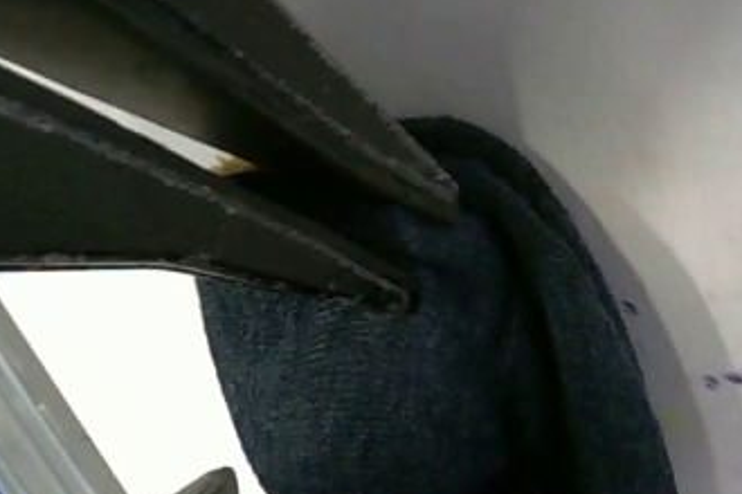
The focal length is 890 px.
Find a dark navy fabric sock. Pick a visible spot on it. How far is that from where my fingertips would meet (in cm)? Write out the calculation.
Where the fingertips would meet: at (373, 489), depth ≈ 14.9 cm
Dark navy fabric sock: at (399, 434), depth ≈ 11.4 cm
Forward = object depth − fingertip depth = 11.4 − 14.9 = -3.5 cm
Right of the fingertips ≈ 0.5 cm
Down from the fingertips ≈ -1.1 cm
Straight-line distance = √(forward² + right² + down²) = √((-3.5)² + 0.5² + (-1.1)²) = 3.7 cm
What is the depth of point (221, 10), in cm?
6.7
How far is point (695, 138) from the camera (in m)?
0.104
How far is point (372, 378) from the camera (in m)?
0.111
